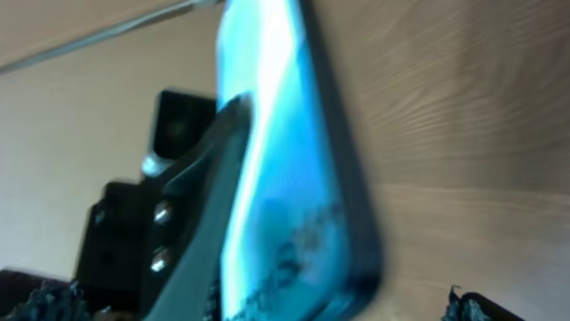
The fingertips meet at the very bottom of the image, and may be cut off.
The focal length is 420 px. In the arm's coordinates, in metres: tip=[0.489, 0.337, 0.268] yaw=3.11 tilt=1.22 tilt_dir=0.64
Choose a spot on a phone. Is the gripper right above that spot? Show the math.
Phone: at (301, 265)
Where the gripper would land: (273, 312)
Gap right in the image ≈ -0.001 m
Gap up in the image ≈ 0.029 m
Image right, in the arm's axes = (cos(yaw), sin(yaw)) = (cos(3.11), sin(3.11)) = (-1.000, 0.032)
Image up, in the arm's axes = (-sin(yaw), cos(yaw)) = (-0.032, -1.000)
Move = gap right * image right + gap up * image up = -0.001 * (-1.000, 0.032) + 0.029 * (-0.032, -1.000) = (0.000, -0.029) m
New position = tip + move = (0.489, 0.337) + (0.000, -0.029) = (0.489, 0.308) m
Length of the move = sqrt(0.000^2 + (-0.029)^2) = 0.029 m
Lined up (within 0.02 m)? 0.029 >= 0.02, so no
